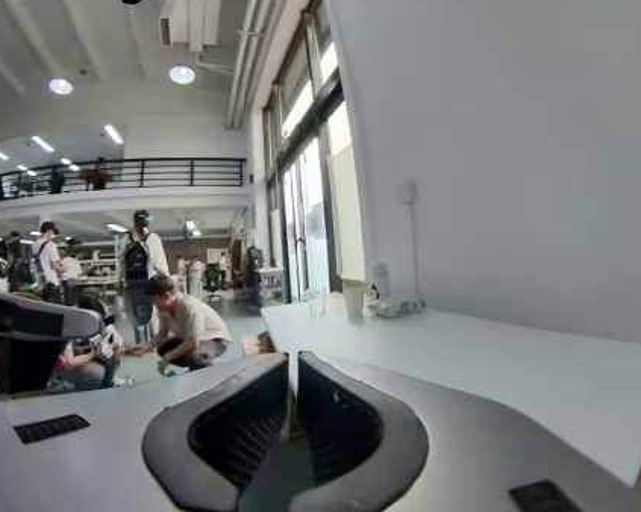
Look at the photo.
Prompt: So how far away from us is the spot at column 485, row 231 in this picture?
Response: It's roughly 71.4 centimetres from the lens.

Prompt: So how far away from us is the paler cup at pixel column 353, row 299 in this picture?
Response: It's roughly 84.2 centimetres from the lens.

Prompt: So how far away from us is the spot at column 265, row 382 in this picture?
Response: It's roughly 9.0 centimetres from the lens.

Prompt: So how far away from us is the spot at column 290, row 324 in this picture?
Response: It's roughly 76.9 centimetres from the lens.

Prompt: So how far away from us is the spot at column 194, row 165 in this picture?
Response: It's roughly 452.3 centimetres from the lens.

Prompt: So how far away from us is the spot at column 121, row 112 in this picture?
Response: It's roughly 355.8 centimetres from the lens.

